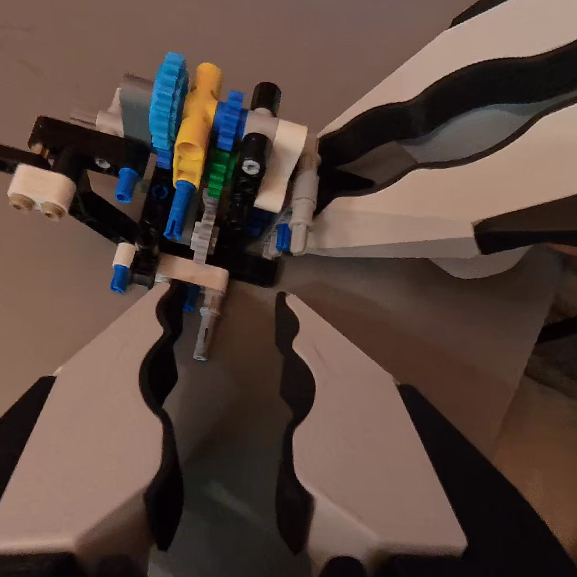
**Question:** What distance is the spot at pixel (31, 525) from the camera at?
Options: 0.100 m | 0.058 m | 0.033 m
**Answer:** 0.058 m

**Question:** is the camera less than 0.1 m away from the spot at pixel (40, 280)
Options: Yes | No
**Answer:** No

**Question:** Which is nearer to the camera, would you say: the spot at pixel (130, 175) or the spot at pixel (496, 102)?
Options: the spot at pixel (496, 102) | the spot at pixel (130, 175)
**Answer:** the spot at pixel (130, 175)

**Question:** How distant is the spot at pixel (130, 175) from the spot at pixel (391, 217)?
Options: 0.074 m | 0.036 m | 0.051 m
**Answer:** 0.074 m

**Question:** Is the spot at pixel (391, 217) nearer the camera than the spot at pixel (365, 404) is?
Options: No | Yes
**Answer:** No

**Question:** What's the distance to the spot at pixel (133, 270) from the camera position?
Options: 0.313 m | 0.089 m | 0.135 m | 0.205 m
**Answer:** 0.135 m

